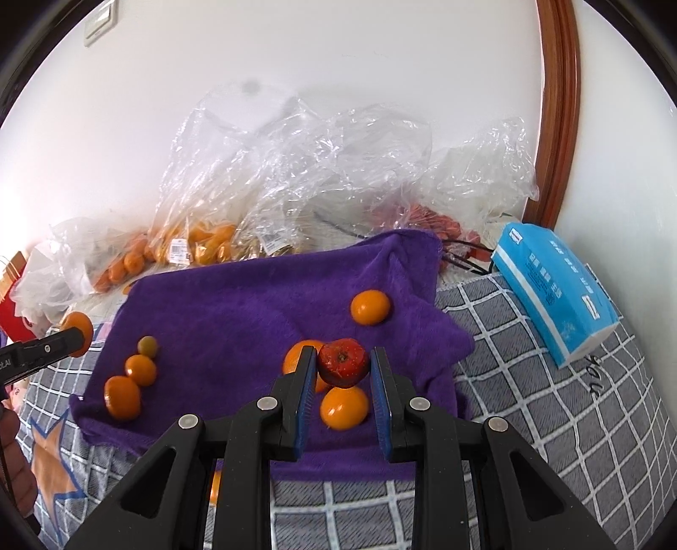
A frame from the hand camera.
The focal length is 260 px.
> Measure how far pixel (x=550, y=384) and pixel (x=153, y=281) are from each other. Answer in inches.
17.5 inches
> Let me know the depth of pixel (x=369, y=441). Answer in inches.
6.3 inches
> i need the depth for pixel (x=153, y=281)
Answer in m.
0.266 meters
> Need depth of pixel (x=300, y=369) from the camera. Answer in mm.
99 millimeters
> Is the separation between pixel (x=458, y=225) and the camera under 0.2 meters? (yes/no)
no
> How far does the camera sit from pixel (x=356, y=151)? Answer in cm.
22.8 centimeters
